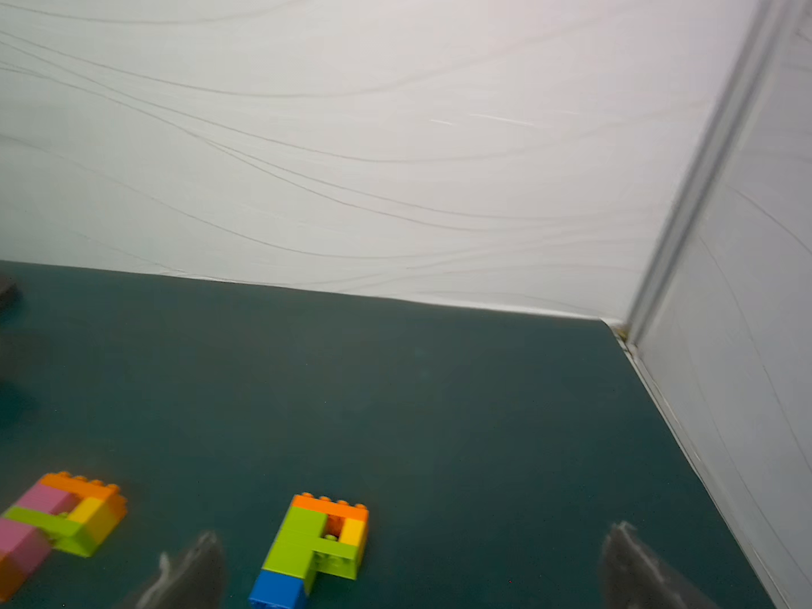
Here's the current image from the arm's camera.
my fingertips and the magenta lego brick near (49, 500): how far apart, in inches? The distance from the fingertips to the magenta lego brick near (49, 500) is 14.8 in.
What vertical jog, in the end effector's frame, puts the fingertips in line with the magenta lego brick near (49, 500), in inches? For the arm to point straight at the magenta lego brick near (49, 500), its up/down shift in the end effector's frame is 6.6 in down.
